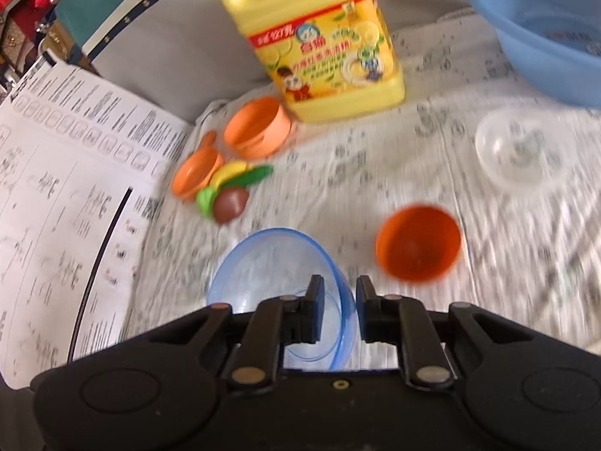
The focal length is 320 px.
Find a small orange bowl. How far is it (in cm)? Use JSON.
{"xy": [417, 243], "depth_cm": 25.3}
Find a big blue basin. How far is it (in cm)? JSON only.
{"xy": [577, 25], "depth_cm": 29.7}
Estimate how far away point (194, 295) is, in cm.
33.1
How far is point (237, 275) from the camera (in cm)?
17.4
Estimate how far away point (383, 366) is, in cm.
21.7
